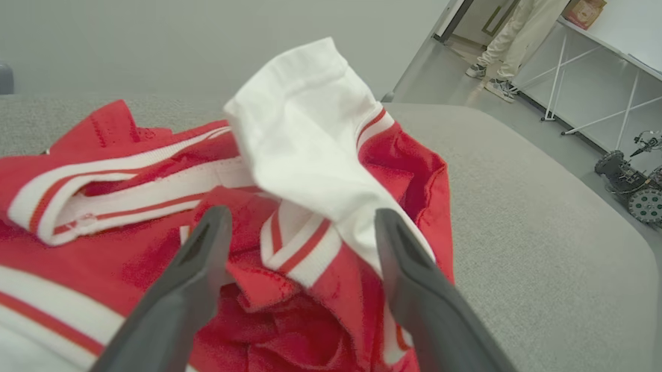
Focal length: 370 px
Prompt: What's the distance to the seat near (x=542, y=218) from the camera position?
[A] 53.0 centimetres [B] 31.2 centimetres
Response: [A]

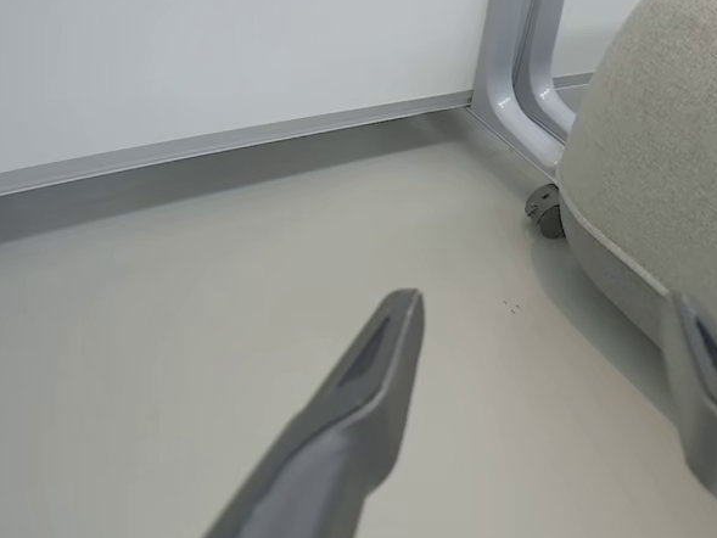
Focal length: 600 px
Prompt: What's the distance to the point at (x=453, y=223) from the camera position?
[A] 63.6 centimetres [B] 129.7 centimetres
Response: [A]

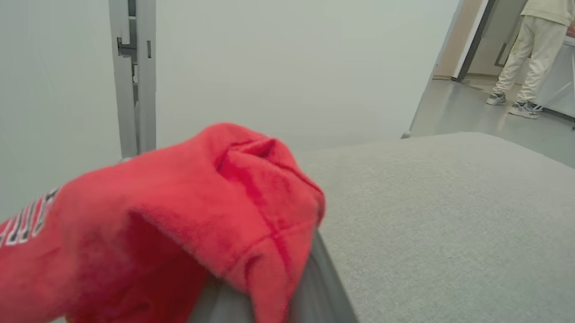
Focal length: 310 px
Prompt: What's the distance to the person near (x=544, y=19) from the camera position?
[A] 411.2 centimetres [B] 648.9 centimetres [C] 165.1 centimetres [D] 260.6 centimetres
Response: [D]

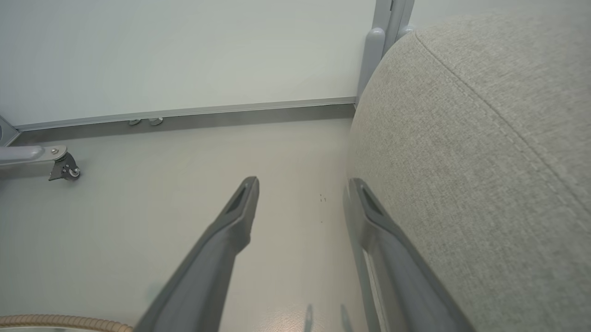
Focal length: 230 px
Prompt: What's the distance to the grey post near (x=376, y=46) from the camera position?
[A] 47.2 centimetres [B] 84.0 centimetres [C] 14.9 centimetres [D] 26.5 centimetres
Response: [A]

